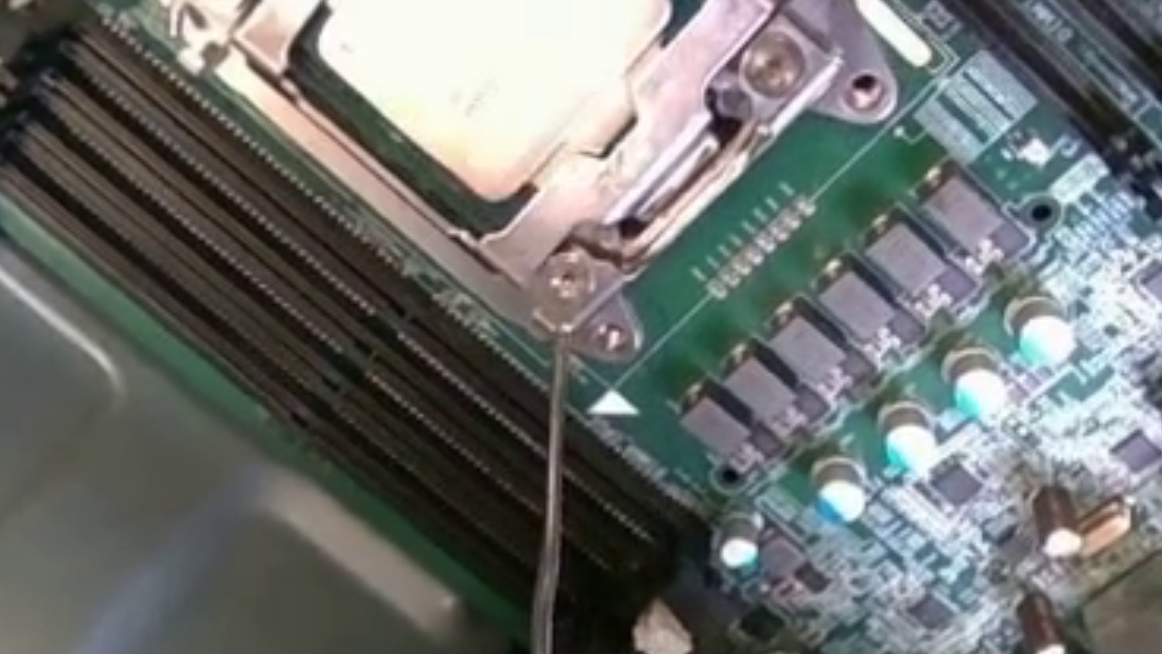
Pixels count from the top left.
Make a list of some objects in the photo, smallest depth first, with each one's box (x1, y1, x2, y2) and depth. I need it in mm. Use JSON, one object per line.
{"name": "cylindrical capacitor", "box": [1004, 297, 1077, 366], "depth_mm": 187}
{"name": "cylindrical capacitor", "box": [944, 344, 1007, 420], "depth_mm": 191}
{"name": "cylindrical capacitor", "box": [878, 401, 941, 477], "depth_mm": 197}
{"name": "cylindrical capacitor", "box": [1029, 483, 1083, 559], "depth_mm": 202}
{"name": "cylindrical capacitor", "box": [812, 455, 868, 524], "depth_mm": 204}
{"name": "cylindrical capacitor", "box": [714, 512, 764, 575], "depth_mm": 214}

